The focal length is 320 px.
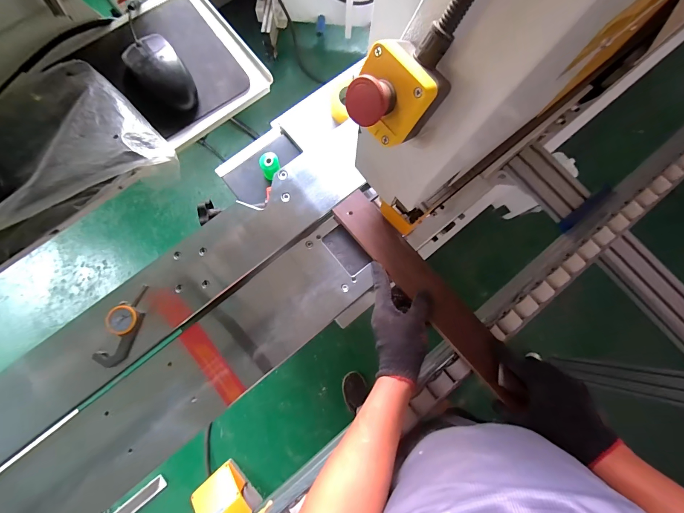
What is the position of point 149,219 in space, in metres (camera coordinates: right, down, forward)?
(-0.903, -0.175, 1.508)

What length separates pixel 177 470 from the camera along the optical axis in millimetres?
1236

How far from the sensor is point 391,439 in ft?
1.32

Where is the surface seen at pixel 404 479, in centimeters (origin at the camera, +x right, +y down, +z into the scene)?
(7.5, 26.7, 38.5)

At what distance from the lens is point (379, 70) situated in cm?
28.1

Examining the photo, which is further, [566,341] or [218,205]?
[218,205]

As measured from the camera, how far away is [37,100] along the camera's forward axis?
0.38 metres

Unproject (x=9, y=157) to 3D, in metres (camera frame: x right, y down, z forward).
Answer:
(-0.384, -0.114, 0.371)

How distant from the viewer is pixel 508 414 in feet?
1.52

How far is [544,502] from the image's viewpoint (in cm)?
27.2

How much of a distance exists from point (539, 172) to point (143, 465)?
0.91 meters

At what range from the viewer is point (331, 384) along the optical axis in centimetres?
134.3

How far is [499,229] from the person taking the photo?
132.2cm

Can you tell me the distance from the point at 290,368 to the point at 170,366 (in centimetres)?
87.4

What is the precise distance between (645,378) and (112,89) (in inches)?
51.19

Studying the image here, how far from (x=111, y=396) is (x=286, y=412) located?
3.000ft

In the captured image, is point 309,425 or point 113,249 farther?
point 113,249

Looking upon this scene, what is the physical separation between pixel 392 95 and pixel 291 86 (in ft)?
5.05

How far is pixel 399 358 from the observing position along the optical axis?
44.8cm

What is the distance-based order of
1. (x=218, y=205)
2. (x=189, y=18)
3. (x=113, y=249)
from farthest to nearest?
(x=218, y=205)
(x=113, y=249)
(x=189, y=18)

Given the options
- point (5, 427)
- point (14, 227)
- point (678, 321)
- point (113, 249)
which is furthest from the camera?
point (113, 249)

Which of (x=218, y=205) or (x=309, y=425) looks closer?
(x=309, y=425)

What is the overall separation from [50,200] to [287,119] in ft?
2.31
